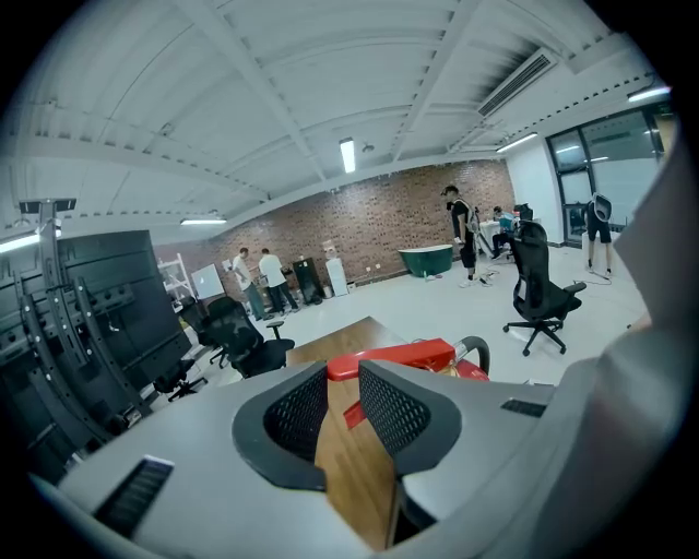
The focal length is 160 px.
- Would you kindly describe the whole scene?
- A gripper with dark fingers is held over a wooden surface near a red object, in a bright, open room with a white ceiling and a brick wall. Several people are standing or sitting further back, and there are black office chairs, a dark green tub and a large dark panel on a stand.
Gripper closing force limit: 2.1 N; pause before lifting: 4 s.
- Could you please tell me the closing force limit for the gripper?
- 2.1 N
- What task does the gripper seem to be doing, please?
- It seems to be reaching for or picking up a red object at the wooden surface in front of it.
- closer one? the point at (x=196, y=307) / the spot at (x=399, y=357)
- The spot at (x=399, y=357)
- Checking: how far is the point at (x=287, y=192) from my camera right now? Round it.
- 3.7 m
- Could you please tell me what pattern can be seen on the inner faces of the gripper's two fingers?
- The inner faces have a dark, mesh-like grid pattern.
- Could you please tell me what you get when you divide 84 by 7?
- Dividing 84 by 7 gives 12.
